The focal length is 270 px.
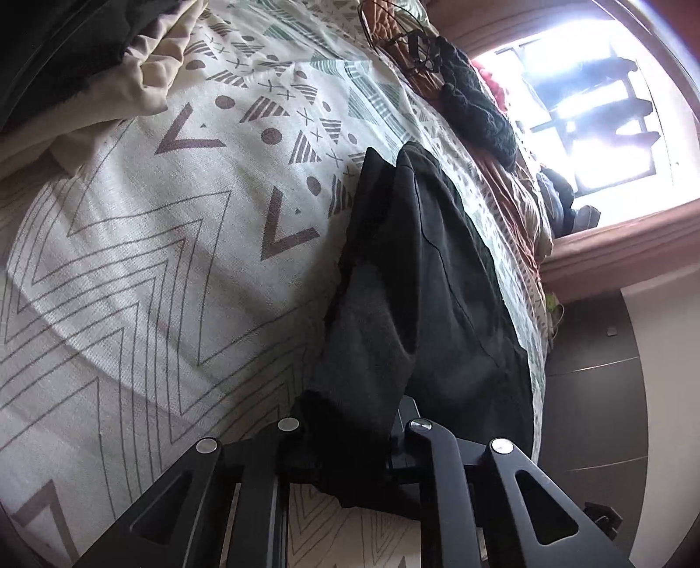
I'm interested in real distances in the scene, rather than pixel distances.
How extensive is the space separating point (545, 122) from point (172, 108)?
2.671 m

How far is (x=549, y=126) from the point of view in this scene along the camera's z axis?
1455mm

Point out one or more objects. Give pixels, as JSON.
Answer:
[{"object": "garment", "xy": [419, 297]}, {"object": "bright window", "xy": [589, 104]}]

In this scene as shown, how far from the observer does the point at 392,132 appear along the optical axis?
1.074 ft

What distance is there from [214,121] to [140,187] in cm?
6.7

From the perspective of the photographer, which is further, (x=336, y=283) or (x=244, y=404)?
(x=336, y=283)

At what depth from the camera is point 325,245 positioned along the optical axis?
6.46 inches

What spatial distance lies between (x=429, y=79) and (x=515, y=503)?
847mm

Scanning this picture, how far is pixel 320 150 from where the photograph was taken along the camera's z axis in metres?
0.188

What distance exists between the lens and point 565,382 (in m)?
1.394

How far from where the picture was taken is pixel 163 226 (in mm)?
94

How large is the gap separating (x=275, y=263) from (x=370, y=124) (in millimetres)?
254

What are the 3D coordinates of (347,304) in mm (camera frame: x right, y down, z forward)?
(-2, 0, 117)

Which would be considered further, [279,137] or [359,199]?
[359,199]

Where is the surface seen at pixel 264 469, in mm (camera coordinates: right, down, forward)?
(-24, 45, 61)

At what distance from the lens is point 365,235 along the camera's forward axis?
17.8 cm

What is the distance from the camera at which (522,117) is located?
54.97 inches
